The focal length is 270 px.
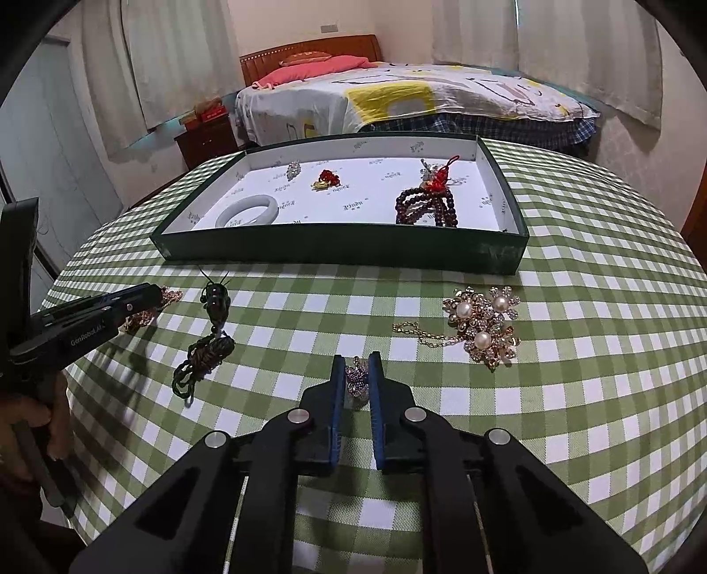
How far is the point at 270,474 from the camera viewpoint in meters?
0.054

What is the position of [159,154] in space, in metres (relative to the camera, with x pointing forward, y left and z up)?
(1.682, 1.752, 1.254)

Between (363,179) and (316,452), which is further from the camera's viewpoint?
(363,179)

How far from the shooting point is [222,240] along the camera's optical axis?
0.194 meters

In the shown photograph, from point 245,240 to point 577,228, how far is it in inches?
11.58

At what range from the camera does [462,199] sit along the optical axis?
0.747ft

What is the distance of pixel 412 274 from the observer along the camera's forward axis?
0.176 meters

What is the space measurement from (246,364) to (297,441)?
0.296 feet

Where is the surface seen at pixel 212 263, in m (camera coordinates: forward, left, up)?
(0.219, 0.130, 0.029)

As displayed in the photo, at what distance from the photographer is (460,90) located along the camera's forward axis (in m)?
0.507

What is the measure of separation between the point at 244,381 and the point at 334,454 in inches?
3.65

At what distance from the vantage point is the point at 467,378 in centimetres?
12.5

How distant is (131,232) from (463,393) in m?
0.496

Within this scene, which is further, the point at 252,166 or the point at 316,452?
the point at 252,166

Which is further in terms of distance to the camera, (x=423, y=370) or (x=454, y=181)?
(x=454, y=181)

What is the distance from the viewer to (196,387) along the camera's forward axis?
0.140 metres

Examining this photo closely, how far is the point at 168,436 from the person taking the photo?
118 millimetres

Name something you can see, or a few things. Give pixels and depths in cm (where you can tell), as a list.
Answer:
- small purple jeweled ring (359, 382)
- pearl flower brooch (484, 325): 13.1 cm
- tassel (214, 305): 16.8 cm
